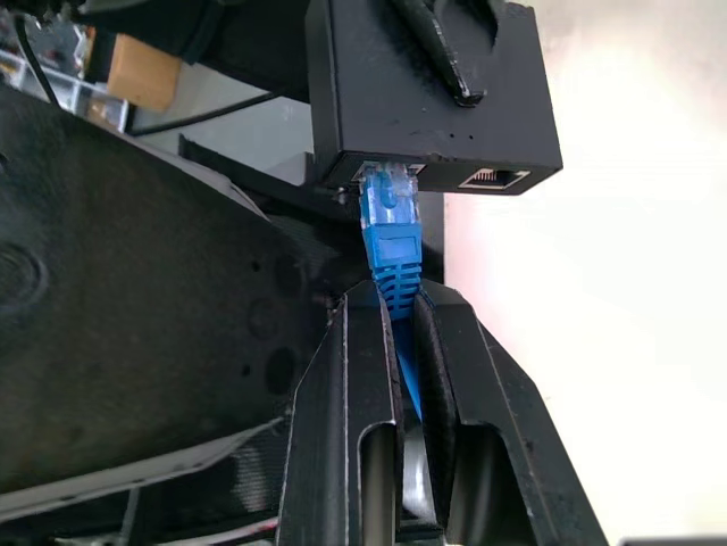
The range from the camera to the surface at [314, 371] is 7 centimeters.
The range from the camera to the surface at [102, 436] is 20 centimeters.
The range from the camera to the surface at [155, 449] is 22 centimeters.
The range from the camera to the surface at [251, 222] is 28 centimeters.
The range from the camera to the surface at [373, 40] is 9 centimeters.
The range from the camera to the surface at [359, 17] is 9 centimeters.
